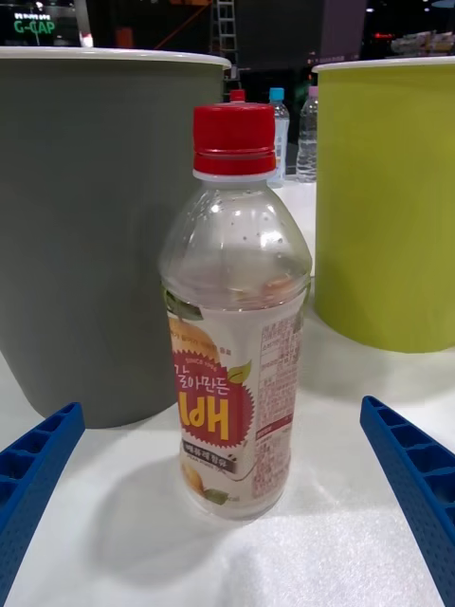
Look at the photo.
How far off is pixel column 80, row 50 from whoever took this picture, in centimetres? 14.3 centimetres
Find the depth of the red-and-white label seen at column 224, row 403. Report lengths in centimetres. 16.6 centimetres
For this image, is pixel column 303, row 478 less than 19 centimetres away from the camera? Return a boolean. false
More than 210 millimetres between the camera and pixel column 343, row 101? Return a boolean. true
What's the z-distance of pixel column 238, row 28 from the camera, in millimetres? 3640 millimetres
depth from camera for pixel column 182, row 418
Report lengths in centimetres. 18.8 centimetres
